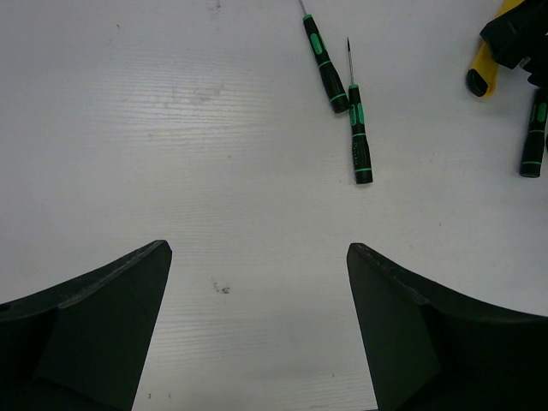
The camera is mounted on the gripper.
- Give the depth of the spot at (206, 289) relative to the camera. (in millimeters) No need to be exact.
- Depth: 323 mm.
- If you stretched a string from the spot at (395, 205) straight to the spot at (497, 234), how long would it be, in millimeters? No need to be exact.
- About 122 mm, straight-line.
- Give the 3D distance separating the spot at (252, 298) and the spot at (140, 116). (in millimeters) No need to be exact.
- That's roughly 202 mm.
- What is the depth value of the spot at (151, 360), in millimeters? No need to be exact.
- About 319 mm.
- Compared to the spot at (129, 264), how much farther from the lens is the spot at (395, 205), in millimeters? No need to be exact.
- About 230 mm further away.
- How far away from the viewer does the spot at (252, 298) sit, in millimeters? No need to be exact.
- Approximately 328 mm.
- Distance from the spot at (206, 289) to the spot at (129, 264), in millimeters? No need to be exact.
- The distance is about 219 mm.
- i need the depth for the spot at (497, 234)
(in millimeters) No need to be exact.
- The camera is 357 mm from the spot at (497, 234).
